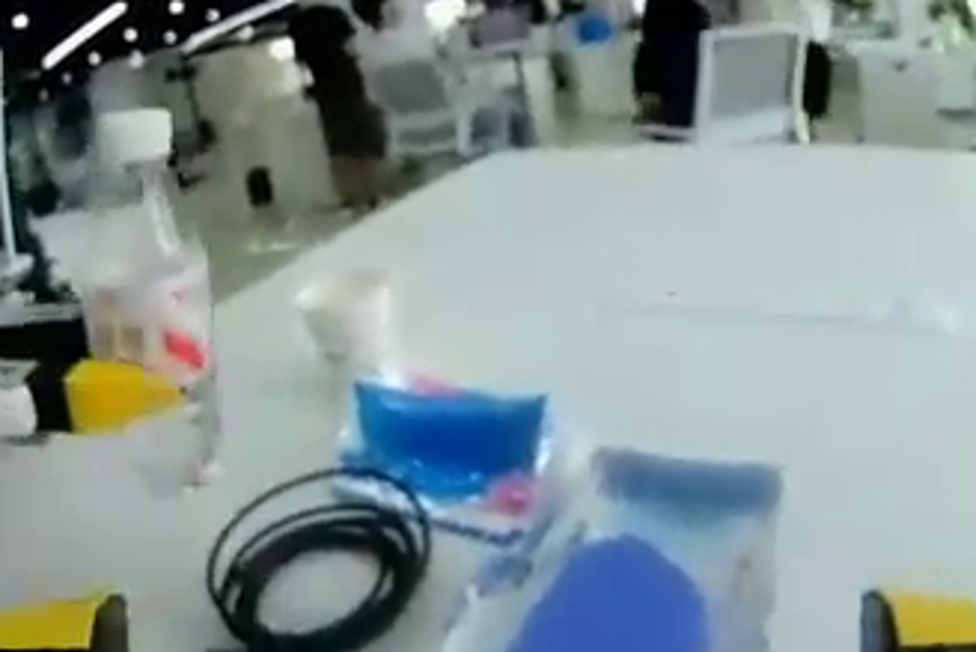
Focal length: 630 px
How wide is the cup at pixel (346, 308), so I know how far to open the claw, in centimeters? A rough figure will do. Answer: 6 centimeters
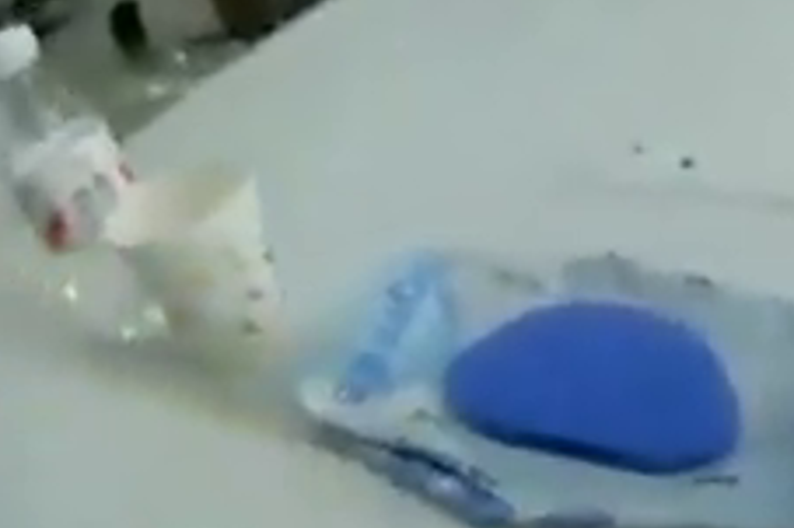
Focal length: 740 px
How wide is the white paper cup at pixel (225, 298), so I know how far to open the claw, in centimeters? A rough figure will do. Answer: 6 centimeters
